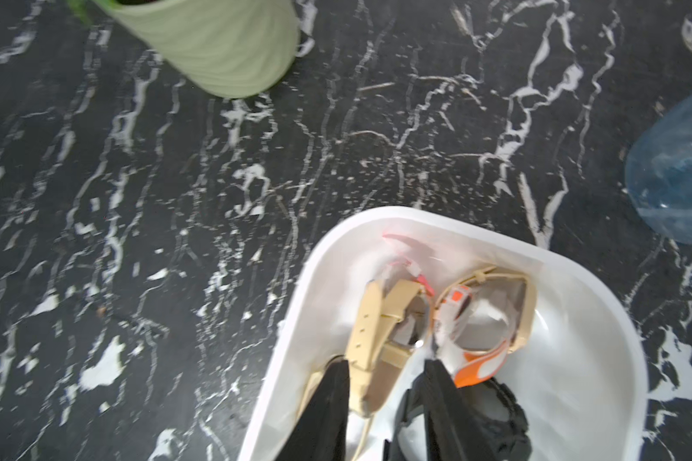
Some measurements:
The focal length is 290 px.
Suppose the frame gets spun around a half turn. Would the beige-strap watch @ (x=370, y=329) then be to the right or left of the orange-and-white-strap watch @ (x=474, y=363)?
Answer: right
Suppose I flip the picture like a mirror. Where does the orange-and-white-strap watch @ (x=474, y=363) land relative to the beige-strap watch @ (x=370, y=329): left or right?
Answer: left
